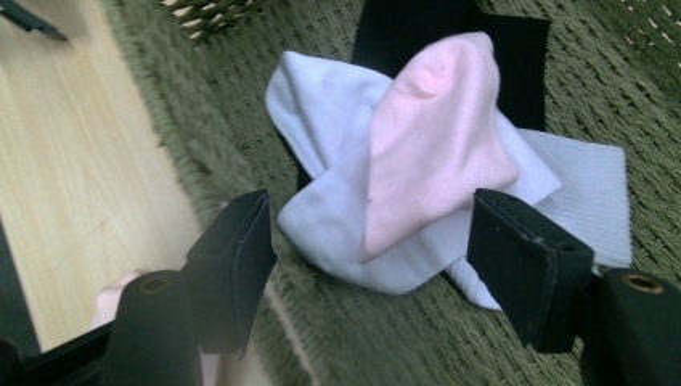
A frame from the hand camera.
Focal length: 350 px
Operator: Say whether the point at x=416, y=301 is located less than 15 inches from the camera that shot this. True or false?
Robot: True
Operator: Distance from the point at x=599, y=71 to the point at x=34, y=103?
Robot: 15.8 inches
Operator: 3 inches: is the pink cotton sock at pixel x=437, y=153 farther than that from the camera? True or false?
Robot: True
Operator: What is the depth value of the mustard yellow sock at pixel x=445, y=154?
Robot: I can't see the mustard yellow sock here.
